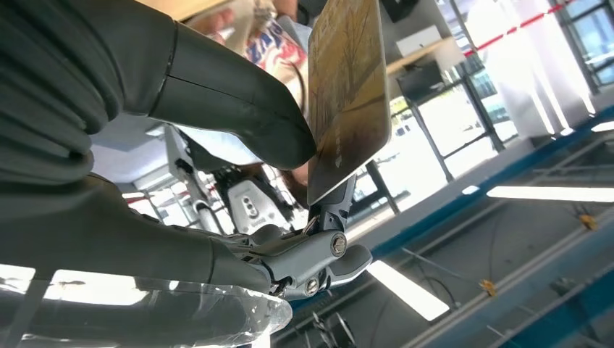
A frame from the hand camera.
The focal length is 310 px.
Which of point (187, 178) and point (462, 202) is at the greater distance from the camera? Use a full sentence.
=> Between point (187, 178) and point (462, 202), the more distant from the lens is point (462, 202).
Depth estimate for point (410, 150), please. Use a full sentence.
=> The image puts point (410, 150) at a depth of 4.98m.
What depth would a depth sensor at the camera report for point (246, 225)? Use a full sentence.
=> From where the picture was taken, point (246, 225) is about 1.78m away.
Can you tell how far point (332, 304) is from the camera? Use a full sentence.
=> Point (332, 304) lies at roughly 4.00m from the camera.
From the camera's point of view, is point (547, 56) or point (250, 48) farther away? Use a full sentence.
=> Of point (250, 48) and point (547, 56), the more remote from the camera is point (547, 56).
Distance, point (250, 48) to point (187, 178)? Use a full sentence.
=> The vector from point (250, 48) to point (187, 178) has a length of 1.25m.
